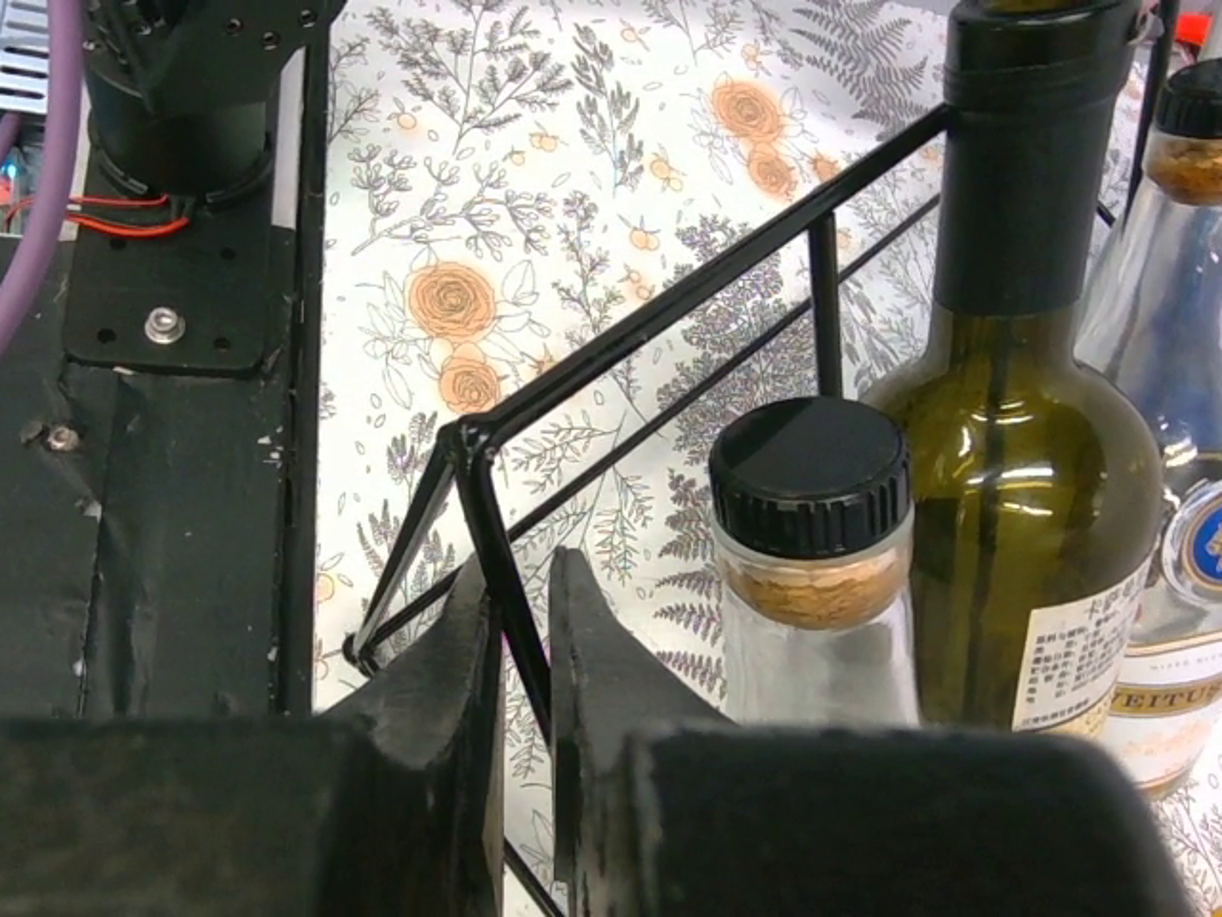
Width-wise, the black cap @ <808, 457> comes in at 1.1 inches.
The range from the camera to the wine bottle @ <1028, 434> is 6.7 inches.
The Euclidean distance from the black cap @ <808, 457> to the wine bottle @ <1028, 434> measures 3.2 inches.
